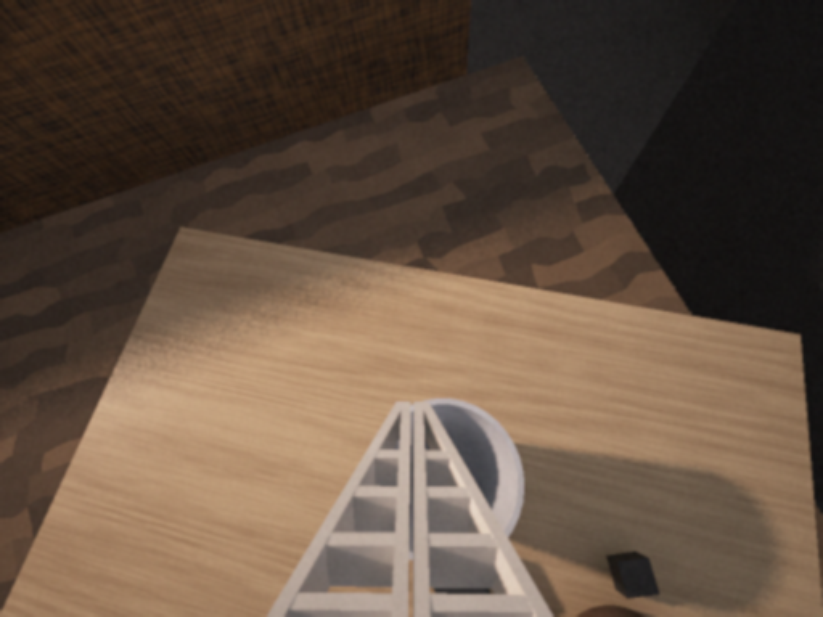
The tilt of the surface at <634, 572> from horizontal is 0 degrees.
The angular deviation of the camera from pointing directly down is 21 degrees.
